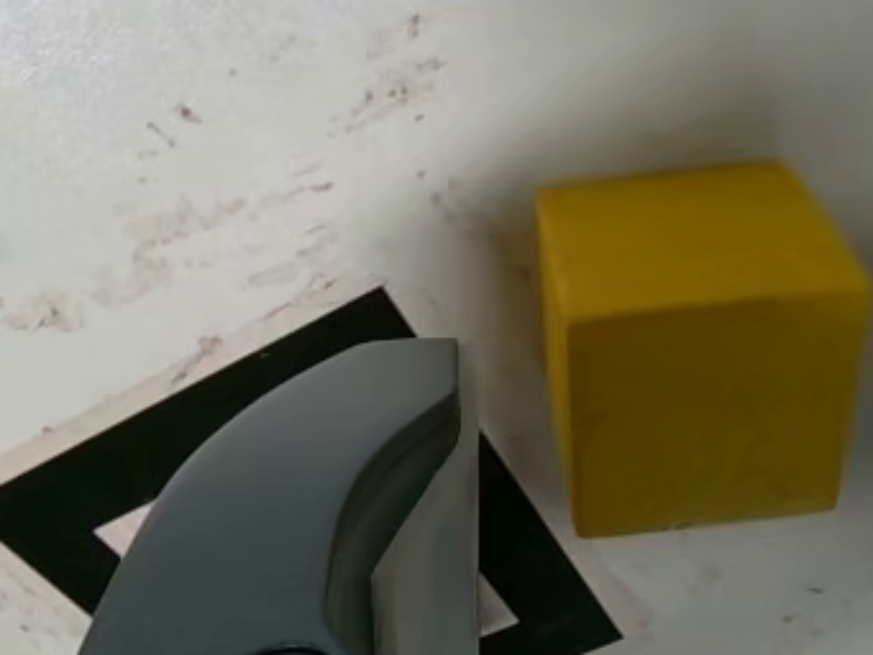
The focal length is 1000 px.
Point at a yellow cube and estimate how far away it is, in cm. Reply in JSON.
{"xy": [707, 295], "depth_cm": 12.8}
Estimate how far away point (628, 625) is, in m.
0.224
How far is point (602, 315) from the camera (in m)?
0.128
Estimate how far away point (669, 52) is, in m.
0.142
